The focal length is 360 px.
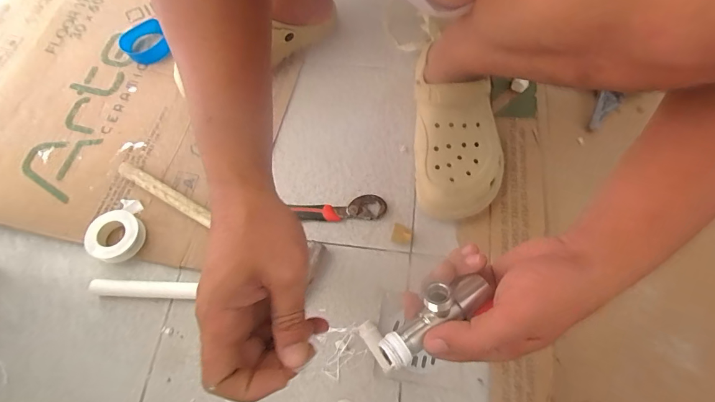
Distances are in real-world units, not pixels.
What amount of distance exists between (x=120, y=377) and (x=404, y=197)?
0.417 meters

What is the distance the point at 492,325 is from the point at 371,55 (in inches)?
19.92

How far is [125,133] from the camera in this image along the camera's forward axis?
548 millimetres

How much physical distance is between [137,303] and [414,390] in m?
0.361

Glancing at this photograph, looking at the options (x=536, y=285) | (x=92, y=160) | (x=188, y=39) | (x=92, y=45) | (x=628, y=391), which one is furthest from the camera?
(x=92, y=45)

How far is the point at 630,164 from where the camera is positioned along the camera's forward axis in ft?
0.862

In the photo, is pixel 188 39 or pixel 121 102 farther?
pixel 121 102

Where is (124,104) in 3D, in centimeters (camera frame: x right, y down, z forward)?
(-36.8, -15.2, 56.9)

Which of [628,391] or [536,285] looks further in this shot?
[628,391]

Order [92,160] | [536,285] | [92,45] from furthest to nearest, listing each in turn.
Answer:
[92,45], [92,160], [536,285]

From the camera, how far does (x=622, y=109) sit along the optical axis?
53.8 cm

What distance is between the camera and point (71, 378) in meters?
0.429

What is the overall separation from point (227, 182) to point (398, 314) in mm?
294

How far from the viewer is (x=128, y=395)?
0.423 meters

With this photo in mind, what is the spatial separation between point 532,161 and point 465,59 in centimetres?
18.8

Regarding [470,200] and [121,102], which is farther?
[121,102]

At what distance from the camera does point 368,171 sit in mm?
520

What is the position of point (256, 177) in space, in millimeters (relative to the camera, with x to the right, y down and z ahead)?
(-70, -16, 248)

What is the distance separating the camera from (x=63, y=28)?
60.8 centimetres

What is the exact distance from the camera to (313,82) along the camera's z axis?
23.35 inches

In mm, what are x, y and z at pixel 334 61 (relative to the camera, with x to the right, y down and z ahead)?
(-38, -234, 608)

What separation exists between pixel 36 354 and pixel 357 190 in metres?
0.450

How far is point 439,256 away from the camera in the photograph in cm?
47.4
